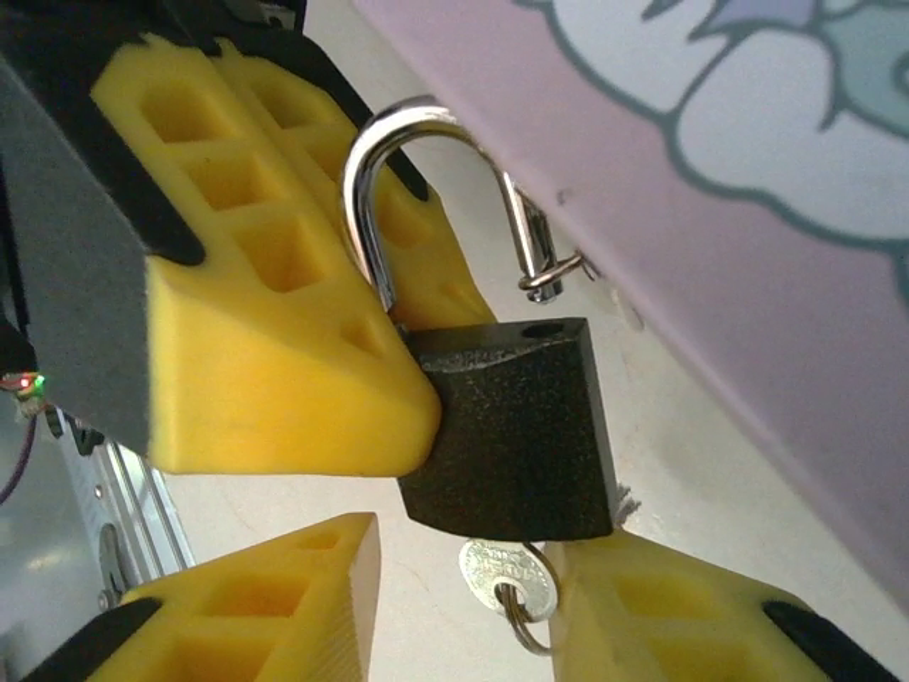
the small black block padlock at (512, 434) distance from viewpoint	7 cm
the steel shackle at (358, 186) side relative to gripper (left/right)	Left
range to the small silvery key at (500, 571) from gripper tips	1 cm
gripper-frame in-plane fingertip move to the small black block padlock at (512, 434)	1 cm right, 3 cm up
